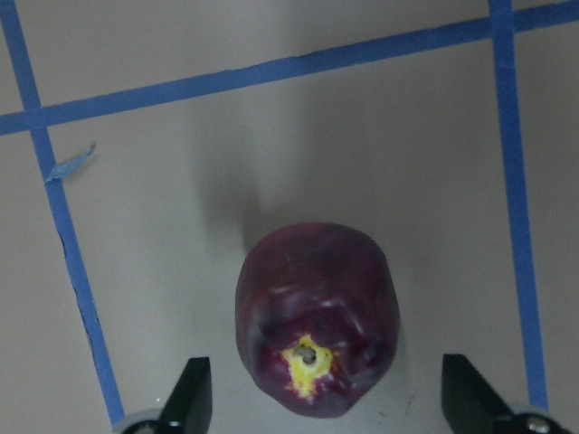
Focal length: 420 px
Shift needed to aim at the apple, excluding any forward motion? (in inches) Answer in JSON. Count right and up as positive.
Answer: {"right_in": -0.1, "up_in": 0.9}
